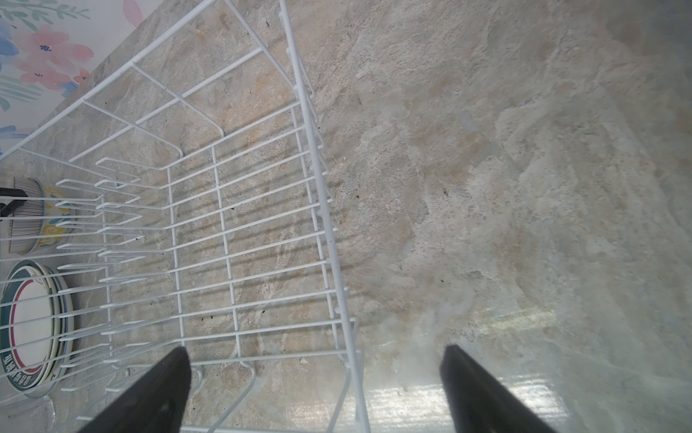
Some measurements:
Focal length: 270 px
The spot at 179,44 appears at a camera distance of 0.363 metres.
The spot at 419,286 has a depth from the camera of 0.245 metres.
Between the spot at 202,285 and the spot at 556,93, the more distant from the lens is the spot at 202,285.
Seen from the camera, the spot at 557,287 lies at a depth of 0.216 metres.
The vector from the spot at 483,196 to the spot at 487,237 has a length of 0.031 metres.
